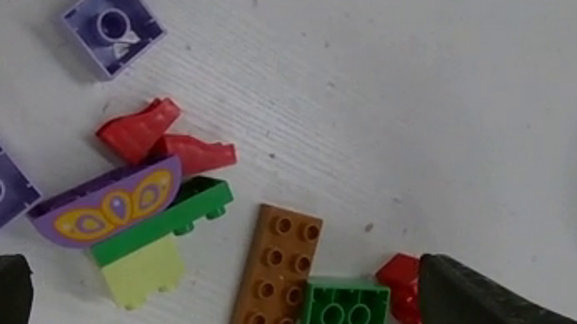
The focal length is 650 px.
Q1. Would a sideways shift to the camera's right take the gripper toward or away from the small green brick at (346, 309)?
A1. toward

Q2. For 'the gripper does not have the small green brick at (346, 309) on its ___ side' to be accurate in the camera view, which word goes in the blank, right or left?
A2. left

